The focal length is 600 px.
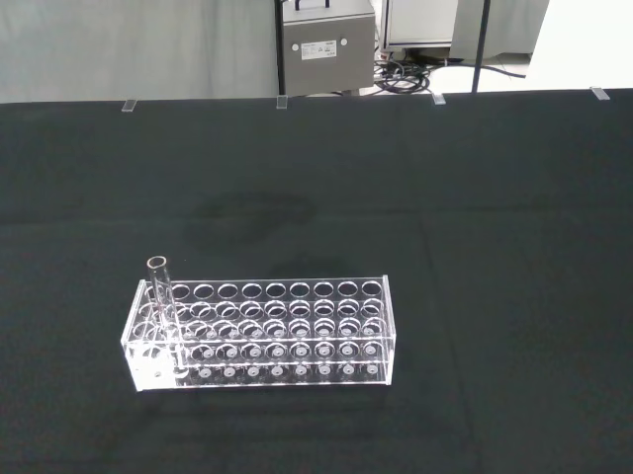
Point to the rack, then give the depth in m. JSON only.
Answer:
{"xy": [261, 331], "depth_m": 0.586}

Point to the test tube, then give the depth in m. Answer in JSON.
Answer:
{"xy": [161, 296], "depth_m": 0.538}

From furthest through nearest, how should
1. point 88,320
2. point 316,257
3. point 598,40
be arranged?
point 598,40 > point 316,257 > point 88,320

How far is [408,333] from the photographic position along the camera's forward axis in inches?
25.53

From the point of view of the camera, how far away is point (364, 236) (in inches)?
30.37

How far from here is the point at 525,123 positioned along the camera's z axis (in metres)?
0.981

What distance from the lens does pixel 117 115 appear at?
1.017 meters

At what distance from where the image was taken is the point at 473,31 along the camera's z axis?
2.483m

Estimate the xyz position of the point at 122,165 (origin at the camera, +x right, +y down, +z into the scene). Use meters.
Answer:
(-0.293, -0.108, 0.902)

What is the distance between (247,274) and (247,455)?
0.770 ft

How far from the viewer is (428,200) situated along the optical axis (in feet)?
2.716

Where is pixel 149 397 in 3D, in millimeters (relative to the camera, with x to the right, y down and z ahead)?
(-164, 155, 590)

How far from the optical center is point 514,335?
0.645 m

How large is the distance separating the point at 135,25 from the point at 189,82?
0.694 feet

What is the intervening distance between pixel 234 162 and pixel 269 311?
36.9 centimetres

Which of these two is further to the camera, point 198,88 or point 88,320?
point 198,88

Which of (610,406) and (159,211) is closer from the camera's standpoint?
(610,406)

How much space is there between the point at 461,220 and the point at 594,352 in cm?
23.8

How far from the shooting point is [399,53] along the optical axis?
274.7 cm
